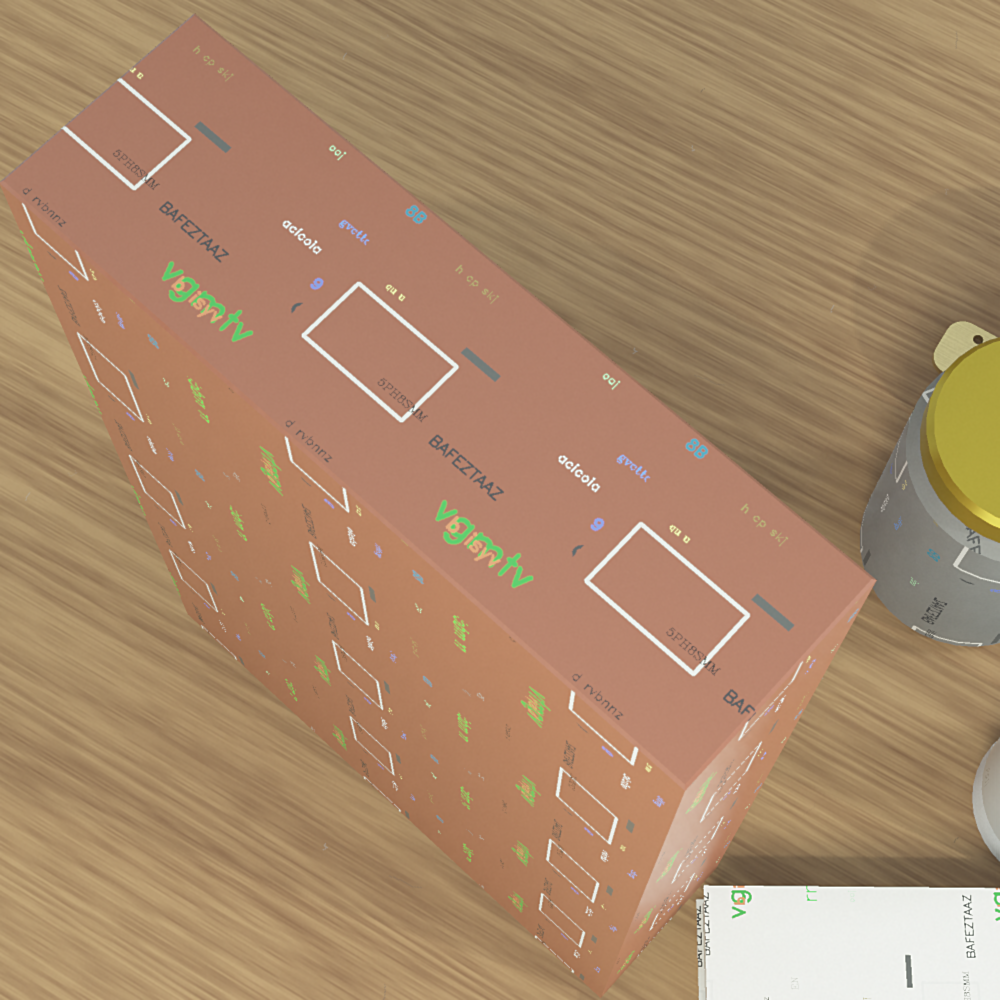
Of the pair the spot at pixel (968, 382) and the box at (428, 501), the one farther out is the spot at pixel (968, 382).
The camera is separated from the spot at pixel (90, 593) by 74.7 centimeters.
The segment joining the spot at pixel (918, 60) and the box at (428, 501) has a length of 47.6 centimeters.
Of the spot at pixel (401, 790) and the spot at pixel (857, 179), the one sitting further away is the spot at pixel (857, 179).
